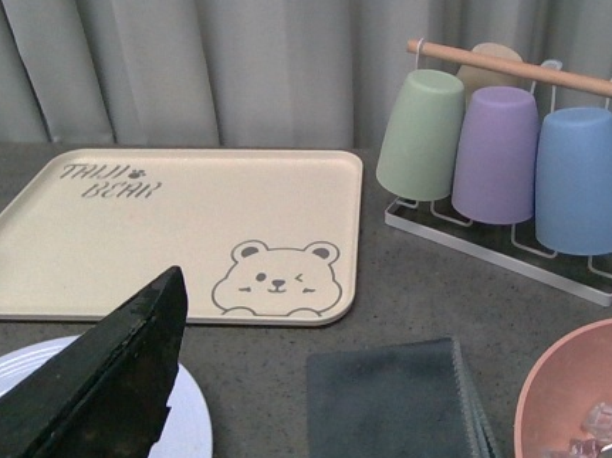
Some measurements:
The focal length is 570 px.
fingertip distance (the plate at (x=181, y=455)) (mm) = 328
